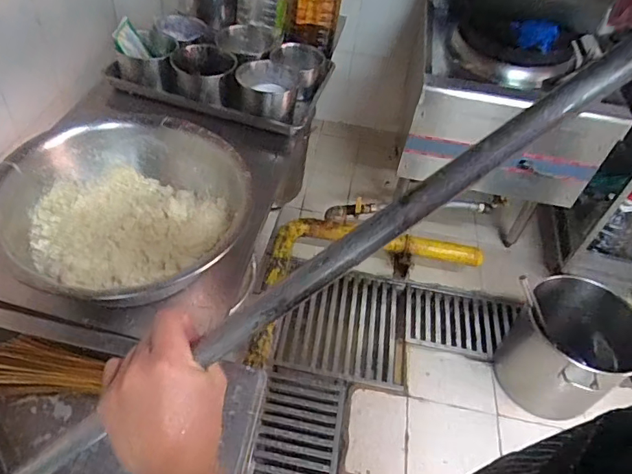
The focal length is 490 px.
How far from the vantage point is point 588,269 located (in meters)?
2.204

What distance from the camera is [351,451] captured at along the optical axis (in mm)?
1621

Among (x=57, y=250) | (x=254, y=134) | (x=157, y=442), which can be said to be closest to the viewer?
(x=157, y=442)

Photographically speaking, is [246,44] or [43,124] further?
[43,124]

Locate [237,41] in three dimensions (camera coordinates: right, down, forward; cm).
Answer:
(-24.4, -60.8, 149.9)

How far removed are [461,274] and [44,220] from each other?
1.782m

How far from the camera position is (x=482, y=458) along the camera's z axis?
1655 mm

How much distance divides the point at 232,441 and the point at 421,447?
115.9 cm

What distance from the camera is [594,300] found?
5.668ft

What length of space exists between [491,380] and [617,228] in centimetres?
86.2

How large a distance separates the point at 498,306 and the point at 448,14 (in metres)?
1.236

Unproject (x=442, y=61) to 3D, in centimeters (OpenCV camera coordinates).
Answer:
(48.7, -67.8, 191.9)

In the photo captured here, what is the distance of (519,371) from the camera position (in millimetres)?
1874

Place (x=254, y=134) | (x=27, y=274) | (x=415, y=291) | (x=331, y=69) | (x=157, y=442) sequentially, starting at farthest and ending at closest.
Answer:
(x=415, y=291) > (x=331, y=69) > (x=254, y=134) > (x=27, y=274) > (x=157, y=442)

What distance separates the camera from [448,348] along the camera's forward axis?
6.543 feet

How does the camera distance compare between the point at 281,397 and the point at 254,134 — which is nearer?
the point at 254,134

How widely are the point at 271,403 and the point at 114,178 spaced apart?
0.991 meters

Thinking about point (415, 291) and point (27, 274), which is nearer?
point (27, 274)

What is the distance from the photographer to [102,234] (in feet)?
3.008

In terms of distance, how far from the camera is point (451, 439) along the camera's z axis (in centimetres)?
170.4

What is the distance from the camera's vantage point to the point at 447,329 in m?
2.133

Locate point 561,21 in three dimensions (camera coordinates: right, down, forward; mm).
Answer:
(832, -735, 1712)

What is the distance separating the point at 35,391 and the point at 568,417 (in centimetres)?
178.0
